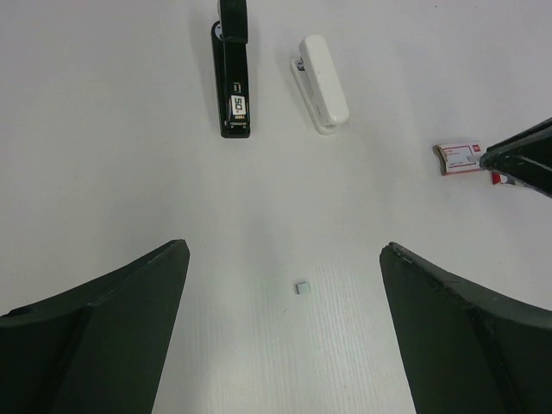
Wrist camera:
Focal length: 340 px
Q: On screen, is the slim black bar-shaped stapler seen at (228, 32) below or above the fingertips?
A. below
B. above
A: B.
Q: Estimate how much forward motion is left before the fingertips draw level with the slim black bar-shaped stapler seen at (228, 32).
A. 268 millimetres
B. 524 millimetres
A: A.
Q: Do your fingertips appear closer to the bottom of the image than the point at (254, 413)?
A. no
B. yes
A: A.
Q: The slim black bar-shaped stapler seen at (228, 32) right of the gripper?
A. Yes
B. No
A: B.
